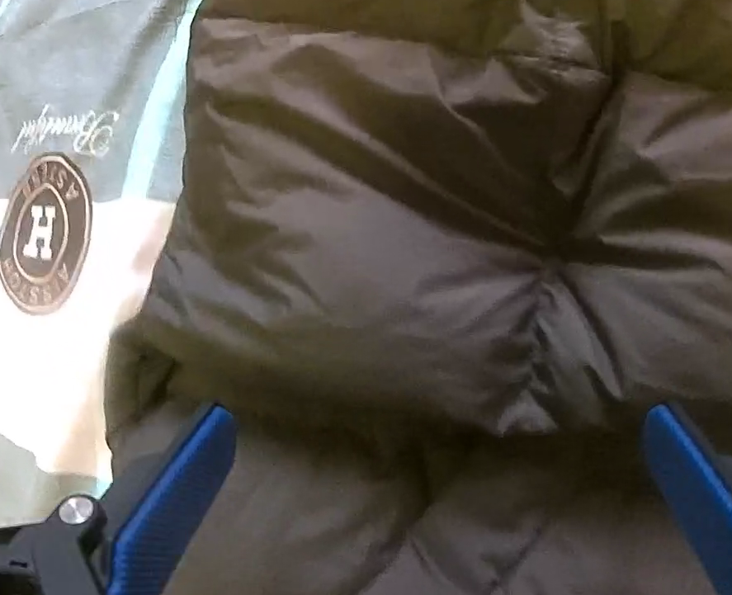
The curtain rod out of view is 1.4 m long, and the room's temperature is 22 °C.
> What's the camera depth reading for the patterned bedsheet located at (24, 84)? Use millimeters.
246
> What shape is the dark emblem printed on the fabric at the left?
The emblem is a rounded oval.
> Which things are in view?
Puffy brown padded item, printed cloth, blue gripper fingers
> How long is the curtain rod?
1.4 m
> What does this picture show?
A dark, puffy brown padded item lies folded on a printed cloth, with blue gripper fingers reaching in from the lower edges.
